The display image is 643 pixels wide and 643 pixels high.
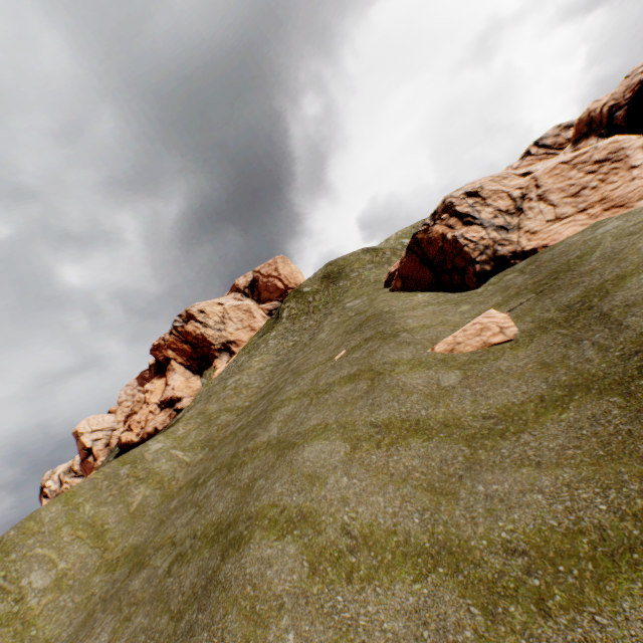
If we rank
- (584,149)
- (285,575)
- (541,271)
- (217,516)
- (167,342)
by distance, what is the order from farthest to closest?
1. (167,342)
2. (584,149)
3. (541,271)
4. (217,516)
5. (285,575)

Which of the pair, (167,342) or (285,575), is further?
(167,342)

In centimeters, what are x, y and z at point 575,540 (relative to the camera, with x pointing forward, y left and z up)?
(464, -366, -315)

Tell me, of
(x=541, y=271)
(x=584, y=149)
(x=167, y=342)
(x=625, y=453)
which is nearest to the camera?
(x=625, y=453)

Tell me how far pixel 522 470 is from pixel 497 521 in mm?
1141

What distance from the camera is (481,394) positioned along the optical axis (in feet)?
28.8

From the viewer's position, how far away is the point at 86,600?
457 inches

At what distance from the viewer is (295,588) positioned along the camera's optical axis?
6.10 metres

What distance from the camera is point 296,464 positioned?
31.4 feet

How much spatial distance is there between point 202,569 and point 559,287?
13587 millimetres

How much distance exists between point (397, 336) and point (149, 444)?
17774mm

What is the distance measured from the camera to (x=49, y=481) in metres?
54.2

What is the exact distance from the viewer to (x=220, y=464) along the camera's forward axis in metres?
14.5

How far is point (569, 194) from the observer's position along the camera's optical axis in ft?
52.3

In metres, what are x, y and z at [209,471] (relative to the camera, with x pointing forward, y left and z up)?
(14.87, 5.18, -6.95)

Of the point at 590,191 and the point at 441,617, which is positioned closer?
the point at 441,617

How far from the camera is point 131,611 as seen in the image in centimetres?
916

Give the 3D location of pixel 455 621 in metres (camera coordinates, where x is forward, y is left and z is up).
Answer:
(4.64, -1.94, -4.33)

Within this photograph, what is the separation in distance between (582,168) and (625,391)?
50.8 ft

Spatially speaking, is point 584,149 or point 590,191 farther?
point 584,149

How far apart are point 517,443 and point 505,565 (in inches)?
98.9

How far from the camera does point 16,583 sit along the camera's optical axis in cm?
1267

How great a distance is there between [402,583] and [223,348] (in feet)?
142
